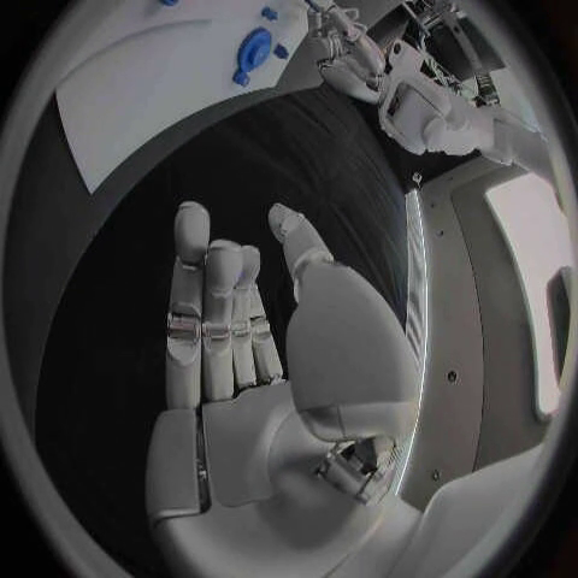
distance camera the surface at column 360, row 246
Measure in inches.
43.3 in from the camera.
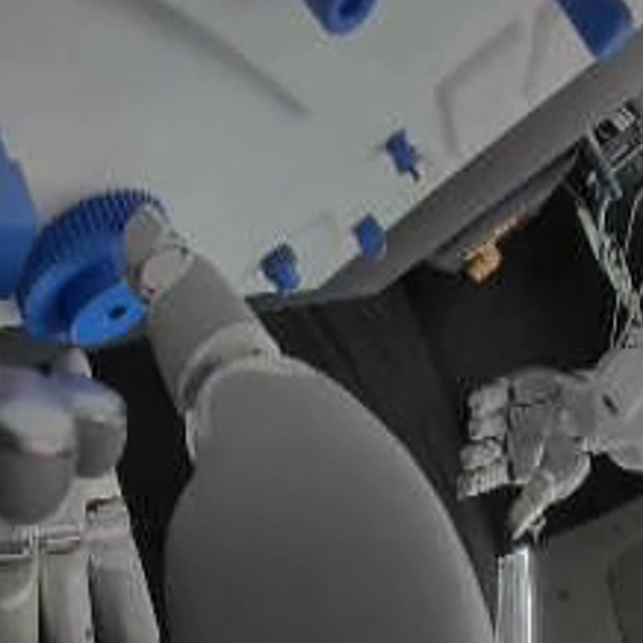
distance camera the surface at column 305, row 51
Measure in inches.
4.8 in from the camera.
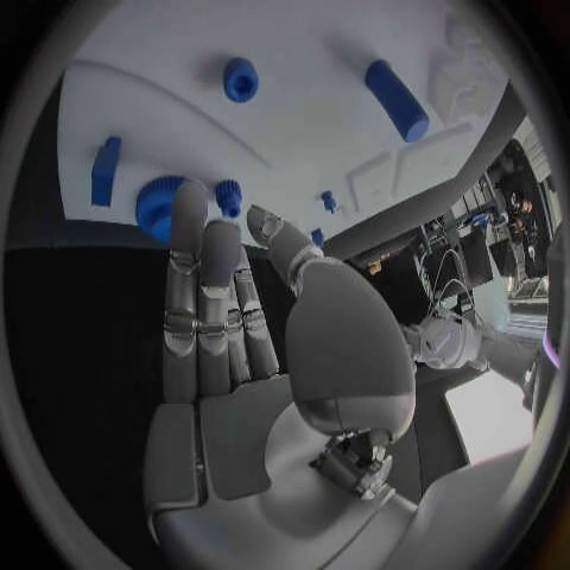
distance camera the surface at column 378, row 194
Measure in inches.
7.9 in from the camera.
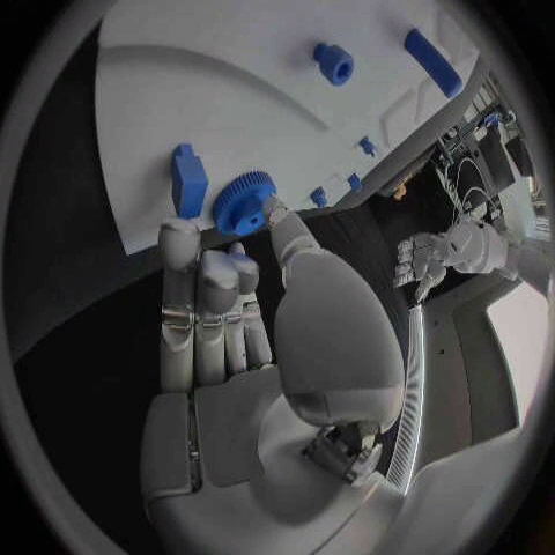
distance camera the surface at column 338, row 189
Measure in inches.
10.8 in from the camera.
